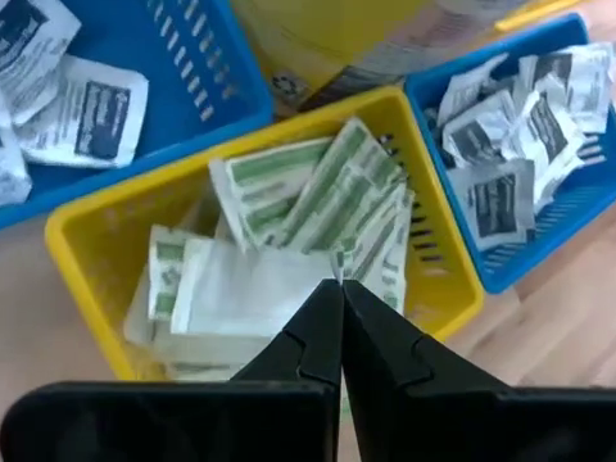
1. Which of the point at (434,249) and the point at (21,298) is the camera farther from?
point at (434,249)
2. Which of the point at (476,58) and the point at (560,39) is the camera farther from?
point at (560,39)
3. Which of the point at (285,362) and the point at (27,266) is the camera farther from?
point at (27,266)
4. Tell me the distance from the viewpoint to the point at (23,63). [cm] Number only.
16.7
5. Measure the point at (21,298) to the point at (560,39), straight line. [cm] Number only.
32.0
